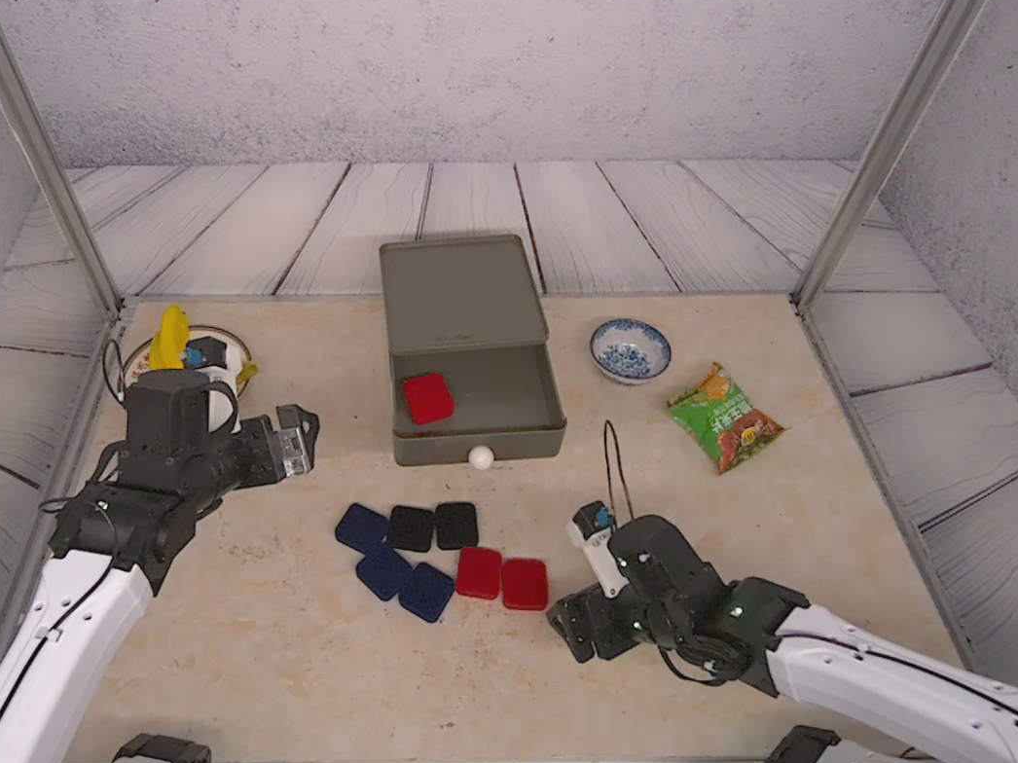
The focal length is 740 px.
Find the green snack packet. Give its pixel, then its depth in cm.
(717, 413), 101.2 cm
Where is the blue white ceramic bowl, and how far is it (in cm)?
(632, 353), 113.8 cm
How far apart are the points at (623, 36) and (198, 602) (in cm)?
89.1
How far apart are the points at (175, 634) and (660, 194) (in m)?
0.912
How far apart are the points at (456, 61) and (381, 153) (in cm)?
17.2
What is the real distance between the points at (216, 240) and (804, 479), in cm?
94.3
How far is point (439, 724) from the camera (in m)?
0.814
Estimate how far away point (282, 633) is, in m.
0.882
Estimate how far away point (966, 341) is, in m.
0.915
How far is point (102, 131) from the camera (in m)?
1.036
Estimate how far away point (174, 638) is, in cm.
87.9
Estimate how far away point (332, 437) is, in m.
1.068
